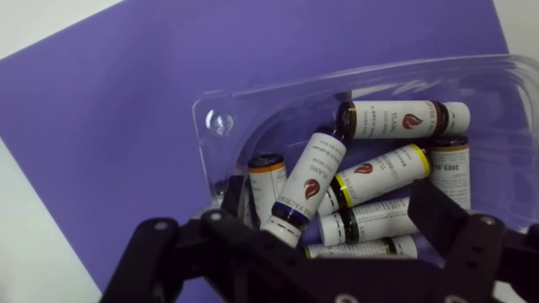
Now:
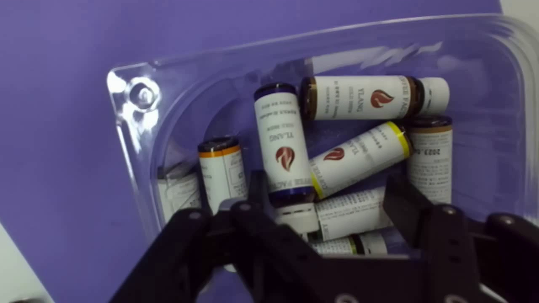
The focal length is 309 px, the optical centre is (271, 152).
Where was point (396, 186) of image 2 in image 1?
[424, 195]
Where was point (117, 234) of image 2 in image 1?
hidden
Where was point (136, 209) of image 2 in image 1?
hidden
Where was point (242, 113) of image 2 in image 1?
[283, 135]
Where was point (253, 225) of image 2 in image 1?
on the gripper
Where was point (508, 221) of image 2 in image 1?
on the gripper
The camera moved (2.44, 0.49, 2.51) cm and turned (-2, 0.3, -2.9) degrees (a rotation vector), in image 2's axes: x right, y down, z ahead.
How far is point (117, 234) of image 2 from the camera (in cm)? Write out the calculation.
Same point in image 1: hidden, so can't triangulate
Depth: about 19.4 cm
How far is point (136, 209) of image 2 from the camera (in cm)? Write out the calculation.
Same point in image 1: hidden, so can't triangulate
Depth: about 19.1 cm
